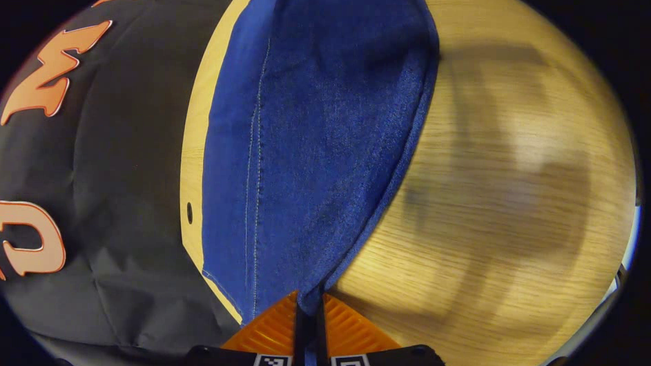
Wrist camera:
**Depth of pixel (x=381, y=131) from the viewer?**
Its depth is about 10.5 centimetres.

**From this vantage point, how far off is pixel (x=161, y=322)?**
Roughly 33.1 centimetres.

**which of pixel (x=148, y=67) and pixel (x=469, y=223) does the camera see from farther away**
The farther one is pixel (x=148, y=67).

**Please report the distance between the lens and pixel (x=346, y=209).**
Maybe 11.6 centimetres.

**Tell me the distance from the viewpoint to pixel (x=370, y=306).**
Estimated at 10.9 centimetres.

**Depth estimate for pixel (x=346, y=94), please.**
Around 11.7 centimetres.

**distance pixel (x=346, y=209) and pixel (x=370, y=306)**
approx 6.8 centimetres

